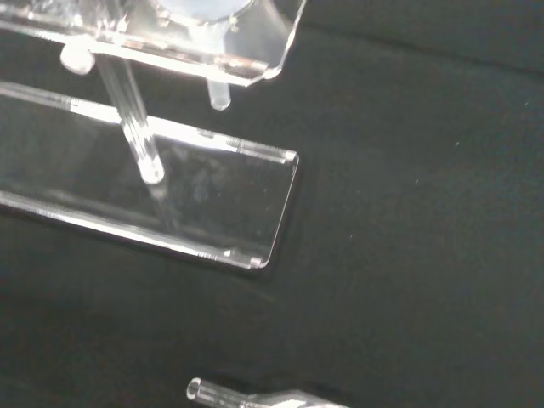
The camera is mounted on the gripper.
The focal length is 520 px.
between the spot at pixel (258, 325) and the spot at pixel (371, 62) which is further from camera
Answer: spot at pixel (371, 62)
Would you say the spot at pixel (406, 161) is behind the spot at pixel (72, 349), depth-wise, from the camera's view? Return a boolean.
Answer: true
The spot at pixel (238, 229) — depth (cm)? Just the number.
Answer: 36.9
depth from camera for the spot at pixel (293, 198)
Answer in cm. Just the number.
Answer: 38.4
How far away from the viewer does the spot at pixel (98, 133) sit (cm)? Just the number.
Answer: 40.3
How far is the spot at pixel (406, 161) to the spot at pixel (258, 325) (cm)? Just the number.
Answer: 17.2
